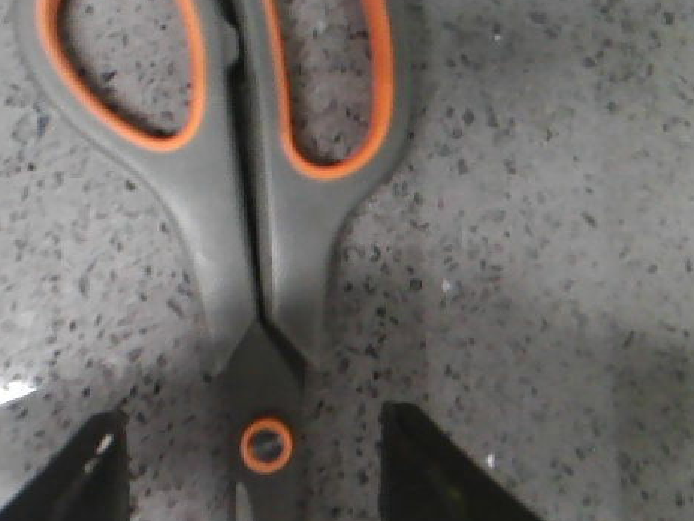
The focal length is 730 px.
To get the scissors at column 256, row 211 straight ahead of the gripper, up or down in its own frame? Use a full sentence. To aim directly at the scissors at column 256, row 211, the end effector must shift, in its own frame, up.
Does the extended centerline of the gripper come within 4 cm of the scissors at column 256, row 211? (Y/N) Y
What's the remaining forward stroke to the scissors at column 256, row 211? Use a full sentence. For the fingertips to be even with the scissors at column 256, row 211, the arm must advance 51 mm.
